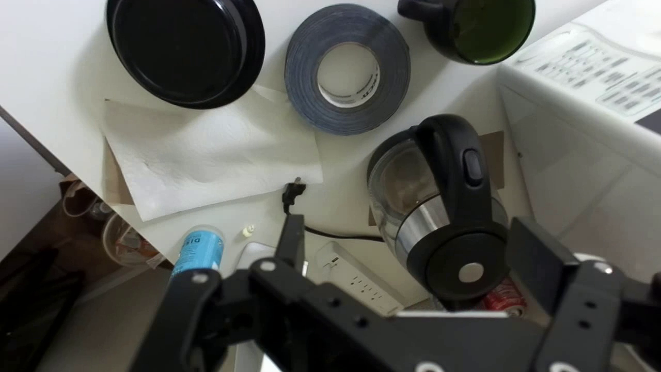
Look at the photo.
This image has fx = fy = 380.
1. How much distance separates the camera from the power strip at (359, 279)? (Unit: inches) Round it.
26
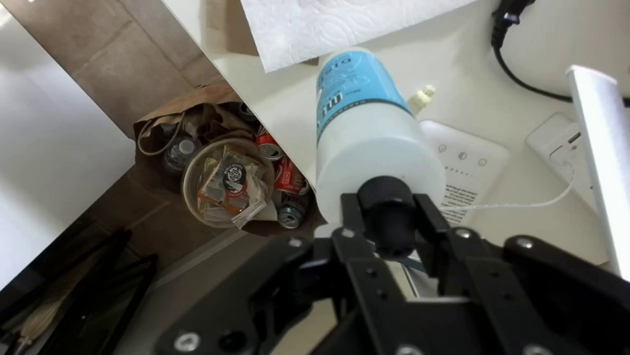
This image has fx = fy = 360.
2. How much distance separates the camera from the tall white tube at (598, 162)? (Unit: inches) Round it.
8
